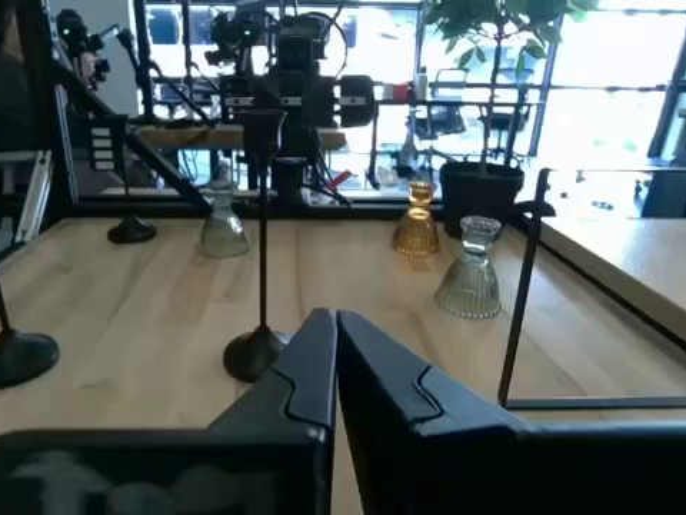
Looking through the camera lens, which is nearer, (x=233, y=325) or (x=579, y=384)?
(x=579, y=384)

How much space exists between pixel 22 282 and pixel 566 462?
0.60m

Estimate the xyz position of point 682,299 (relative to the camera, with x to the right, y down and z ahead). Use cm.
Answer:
(33.3, 4.2, 48.7)

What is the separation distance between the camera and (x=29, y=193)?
0.63 metres

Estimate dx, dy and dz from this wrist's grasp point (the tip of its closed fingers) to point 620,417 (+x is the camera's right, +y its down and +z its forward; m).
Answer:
(0.204, 0.100, 0.252)

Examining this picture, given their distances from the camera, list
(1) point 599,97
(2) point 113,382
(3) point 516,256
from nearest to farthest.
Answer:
(2) point 113,382, (3) point 516,256, (1) point 599,97

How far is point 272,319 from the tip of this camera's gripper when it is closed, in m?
0.36

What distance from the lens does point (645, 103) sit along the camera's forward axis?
162.59 inches

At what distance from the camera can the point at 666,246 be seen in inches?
24.84

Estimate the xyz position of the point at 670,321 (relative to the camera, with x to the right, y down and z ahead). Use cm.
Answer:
(31.6, 6.2, 47.8)

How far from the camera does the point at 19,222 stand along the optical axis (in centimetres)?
64.1

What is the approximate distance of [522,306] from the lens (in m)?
0.33

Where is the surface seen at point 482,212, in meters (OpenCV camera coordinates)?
(0.193, -0.063, 0.669)

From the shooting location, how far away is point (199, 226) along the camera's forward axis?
0.70 meters

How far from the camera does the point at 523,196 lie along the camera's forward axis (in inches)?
34.22

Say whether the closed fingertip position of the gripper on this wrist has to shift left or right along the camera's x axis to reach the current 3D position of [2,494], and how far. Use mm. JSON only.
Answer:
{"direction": "left", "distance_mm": 25}

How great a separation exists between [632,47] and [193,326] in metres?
4.79

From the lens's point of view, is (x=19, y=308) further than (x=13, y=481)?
Yes

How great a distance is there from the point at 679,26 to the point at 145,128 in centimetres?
471.5

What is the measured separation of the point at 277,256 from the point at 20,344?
1.041 ft

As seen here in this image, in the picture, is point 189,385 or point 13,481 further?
point 189,385

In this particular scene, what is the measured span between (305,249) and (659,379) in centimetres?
40.3

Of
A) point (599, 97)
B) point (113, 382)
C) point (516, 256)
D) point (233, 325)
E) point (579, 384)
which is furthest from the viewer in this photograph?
point (599, 97)

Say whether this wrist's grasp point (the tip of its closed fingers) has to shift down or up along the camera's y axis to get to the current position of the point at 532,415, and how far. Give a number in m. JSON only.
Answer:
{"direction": "down", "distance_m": 0.099}

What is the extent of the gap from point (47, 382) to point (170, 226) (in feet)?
1.25

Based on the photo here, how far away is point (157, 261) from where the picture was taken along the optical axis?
572mm

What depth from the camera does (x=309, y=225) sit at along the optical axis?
2.406ft
